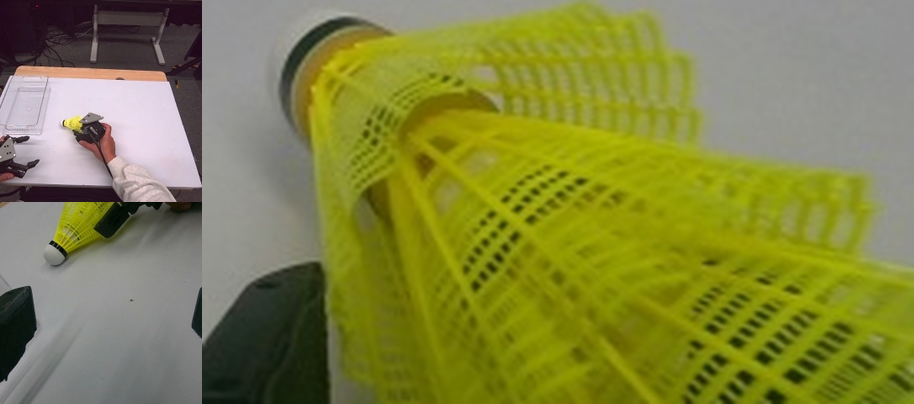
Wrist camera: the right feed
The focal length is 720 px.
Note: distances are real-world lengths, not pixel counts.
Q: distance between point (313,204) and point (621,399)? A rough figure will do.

roughly 9 cm

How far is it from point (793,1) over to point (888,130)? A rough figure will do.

roughly 5 cm

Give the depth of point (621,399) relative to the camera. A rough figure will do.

roughly 7 cm

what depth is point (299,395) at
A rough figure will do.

roughly 7 cm

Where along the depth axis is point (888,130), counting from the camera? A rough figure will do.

roughly 17 cm

